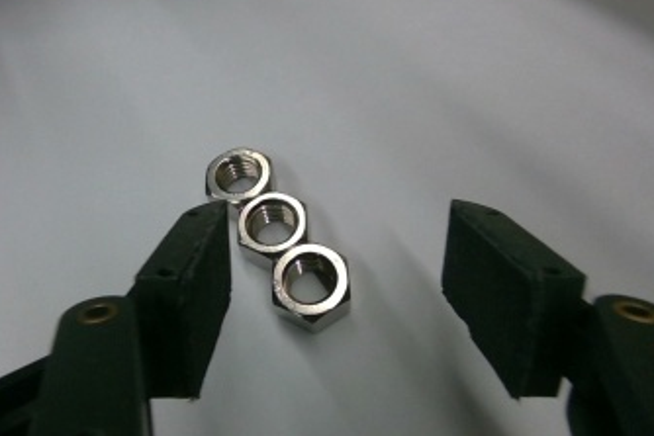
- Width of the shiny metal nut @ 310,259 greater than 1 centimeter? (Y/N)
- Y
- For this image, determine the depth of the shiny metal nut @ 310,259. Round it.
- The depth is 12 centimeters.
